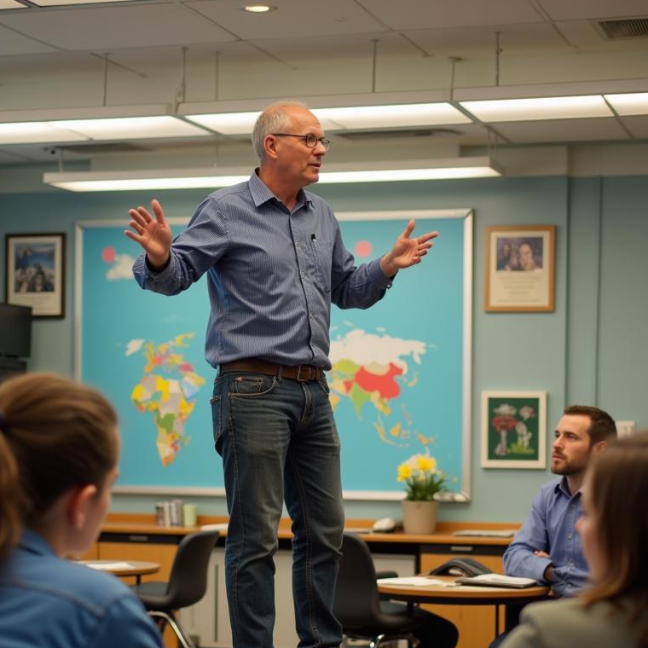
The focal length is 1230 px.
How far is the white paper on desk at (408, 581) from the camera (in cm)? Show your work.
Edges: (376, 581), (445, 582)
Actual size ~ 29.8 cm
Size in pixels = sqrt((445 - 376)**2 + (582 - 581)**2) = 69 px
Depth = focal length * actual size / size in pixels = 1230 * 29.8 / 69 = 531.2 cm
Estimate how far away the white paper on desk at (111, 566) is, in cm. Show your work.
Edges: (82, 564), (131, 565)
Actual size ~ 25.2 cm
Size in pixels = sqrt((131 - 82)**2 + (565 - 564)**2) = 49 px
Depth = focal length * actual size / size in pixels = 1230 * 25.2 / 49 = 632.6 cm
